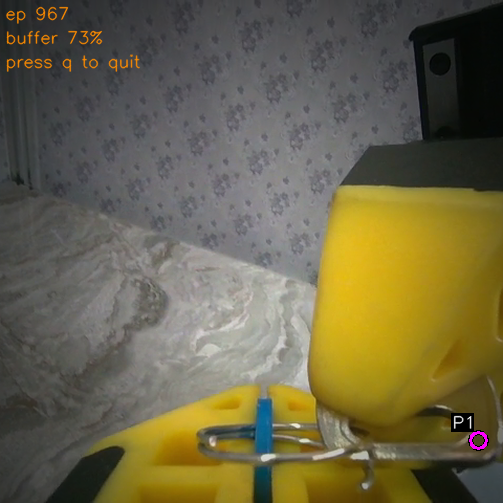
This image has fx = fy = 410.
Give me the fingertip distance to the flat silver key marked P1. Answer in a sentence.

Distance is 0.045 meters.

